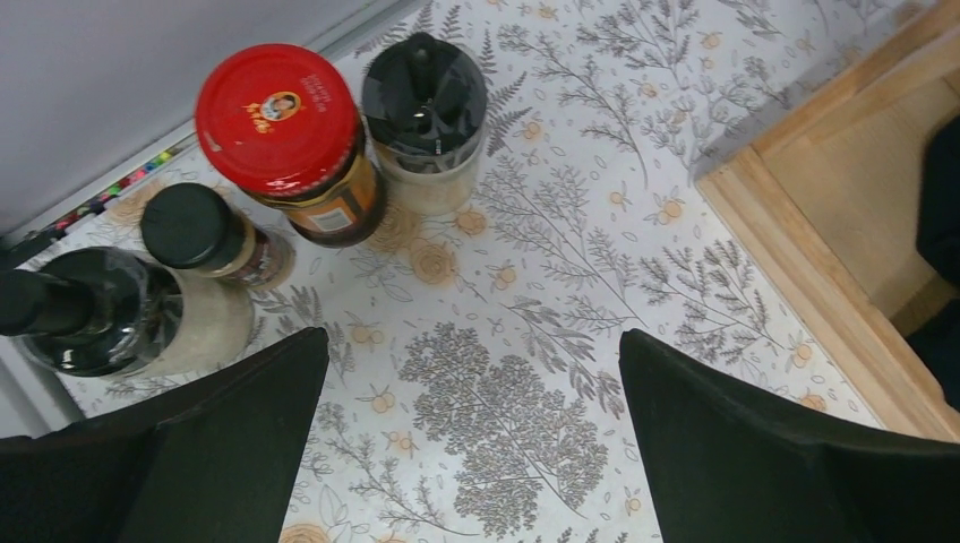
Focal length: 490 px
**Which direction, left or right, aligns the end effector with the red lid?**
left

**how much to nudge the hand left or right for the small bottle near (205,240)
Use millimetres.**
124mm left

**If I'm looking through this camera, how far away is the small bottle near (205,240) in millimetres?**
221mm

